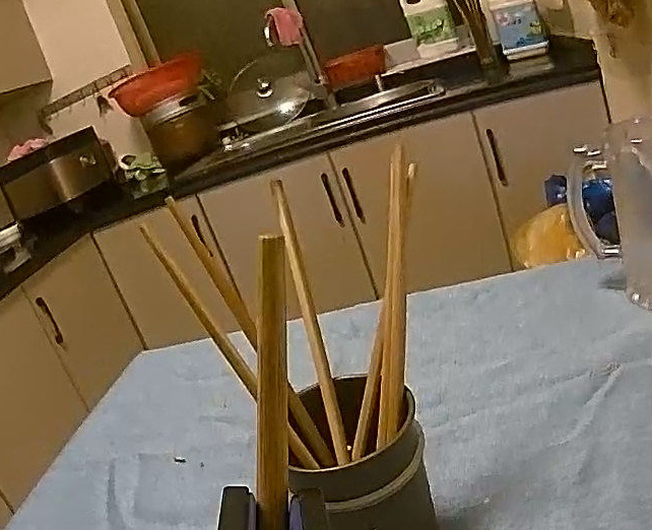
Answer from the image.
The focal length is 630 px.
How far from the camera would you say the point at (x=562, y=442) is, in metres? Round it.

around 0.38 metres

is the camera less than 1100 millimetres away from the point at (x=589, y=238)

yep

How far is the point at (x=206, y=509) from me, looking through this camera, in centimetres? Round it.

around 43 centimetres

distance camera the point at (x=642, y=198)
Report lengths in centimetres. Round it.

around 46 centimetres

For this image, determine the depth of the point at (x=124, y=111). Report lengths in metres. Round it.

around 2.10 metres

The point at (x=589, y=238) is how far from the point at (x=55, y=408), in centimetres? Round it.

around 127 centimetres

